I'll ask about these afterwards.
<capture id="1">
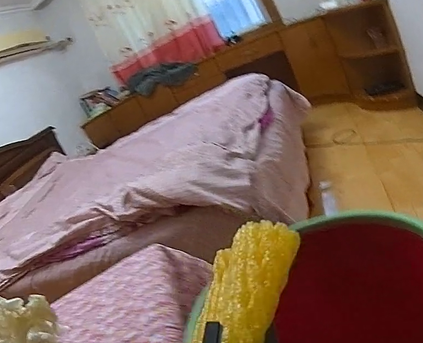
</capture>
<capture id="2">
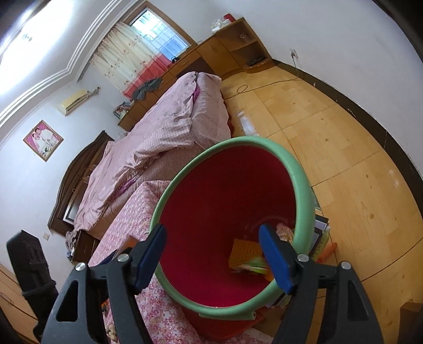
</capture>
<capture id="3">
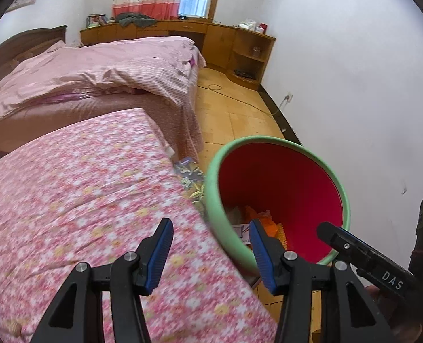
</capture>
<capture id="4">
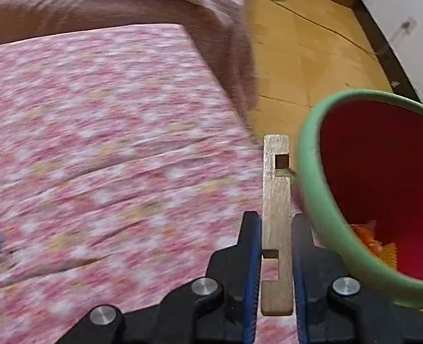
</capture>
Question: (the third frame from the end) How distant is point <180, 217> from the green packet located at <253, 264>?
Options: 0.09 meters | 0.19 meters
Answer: 0.19 meters

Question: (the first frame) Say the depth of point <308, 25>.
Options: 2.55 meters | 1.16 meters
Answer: 2.55 meters

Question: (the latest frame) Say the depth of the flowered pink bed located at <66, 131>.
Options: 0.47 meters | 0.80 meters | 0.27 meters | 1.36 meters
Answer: 0.27 meters

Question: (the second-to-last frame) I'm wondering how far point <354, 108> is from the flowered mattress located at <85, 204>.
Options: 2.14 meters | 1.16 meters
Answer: 1.16 meters

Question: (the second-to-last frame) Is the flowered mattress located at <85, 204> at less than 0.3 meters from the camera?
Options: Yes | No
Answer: Yes

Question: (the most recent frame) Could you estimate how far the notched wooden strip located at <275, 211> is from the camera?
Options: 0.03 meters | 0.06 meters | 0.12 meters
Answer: 0.12 meters

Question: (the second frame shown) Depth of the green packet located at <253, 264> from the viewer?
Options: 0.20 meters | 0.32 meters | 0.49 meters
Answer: 0.32 meters

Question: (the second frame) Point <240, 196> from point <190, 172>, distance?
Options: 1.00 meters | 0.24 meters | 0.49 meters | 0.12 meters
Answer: 0.12 meters

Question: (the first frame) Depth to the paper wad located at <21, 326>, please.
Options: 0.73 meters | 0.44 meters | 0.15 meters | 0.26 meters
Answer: 0.15 meters

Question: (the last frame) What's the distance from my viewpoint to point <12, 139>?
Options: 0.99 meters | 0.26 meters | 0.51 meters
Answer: 0.26 meters

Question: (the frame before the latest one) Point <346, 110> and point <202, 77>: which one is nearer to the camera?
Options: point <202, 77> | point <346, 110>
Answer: point <346, 110>

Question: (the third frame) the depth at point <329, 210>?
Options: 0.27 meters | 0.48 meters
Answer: 0.27 meters

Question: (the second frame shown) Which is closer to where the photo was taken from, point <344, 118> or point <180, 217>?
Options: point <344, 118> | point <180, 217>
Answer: point <180, 217>

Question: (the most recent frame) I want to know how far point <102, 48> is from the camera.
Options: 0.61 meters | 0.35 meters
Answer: 0.35 meters

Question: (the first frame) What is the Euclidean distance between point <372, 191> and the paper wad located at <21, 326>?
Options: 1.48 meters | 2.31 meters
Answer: 1.48 meters

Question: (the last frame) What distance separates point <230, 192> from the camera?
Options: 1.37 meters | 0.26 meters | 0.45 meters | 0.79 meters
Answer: 0.26 meters

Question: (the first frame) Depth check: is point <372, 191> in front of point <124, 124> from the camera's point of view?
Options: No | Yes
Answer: Yes

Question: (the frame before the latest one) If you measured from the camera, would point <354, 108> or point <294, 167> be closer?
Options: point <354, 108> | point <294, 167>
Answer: point <294, 167>

